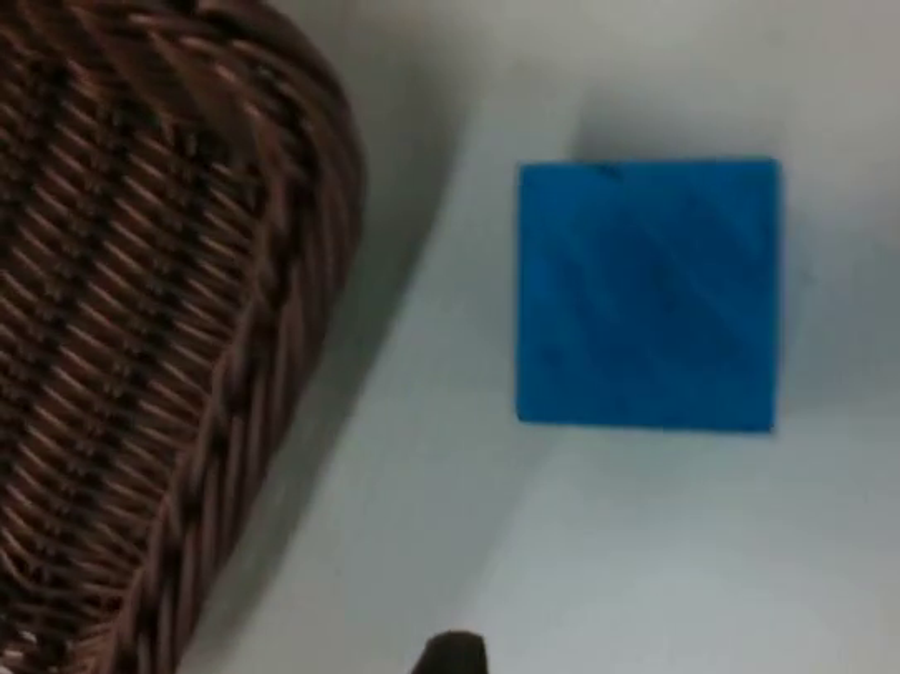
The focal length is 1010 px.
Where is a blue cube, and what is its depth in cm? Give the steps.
Pixel: (650, 330)
Edges: (646, 426), (651, 163)
Span in the image = √((651 - 646)² + (426 - 163)²) = 263 px
True span ≈ 4.8 cm
Distance = focal length · true span / span in the image = 1010 · 4.8 / 263 = 18.4 cm
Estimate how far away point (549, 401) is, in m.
0.19
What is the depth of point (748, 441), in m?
0.23
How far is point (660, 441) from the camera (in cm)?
23.5
